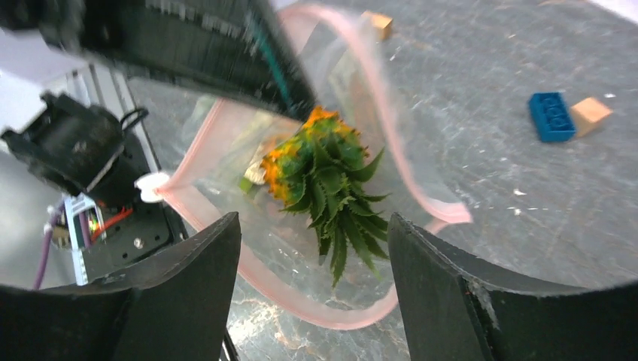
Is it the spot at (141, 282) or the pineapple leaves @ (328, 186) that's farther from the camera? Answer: It would be the pineapple leaves @ (328, 186).
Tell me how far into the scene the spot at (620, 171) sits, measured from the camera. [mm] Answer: Looks like 366mm.
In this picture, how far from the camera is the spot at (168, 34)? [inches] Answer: The spot at (168, 34) sits about 4in away.
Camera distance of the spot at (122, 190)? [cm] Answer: Around 38cm.
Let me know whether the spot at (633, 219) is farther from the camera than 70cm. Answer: no
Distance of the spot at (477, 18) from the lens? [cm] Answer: The camera is 52cm from the spot at (477, 18).
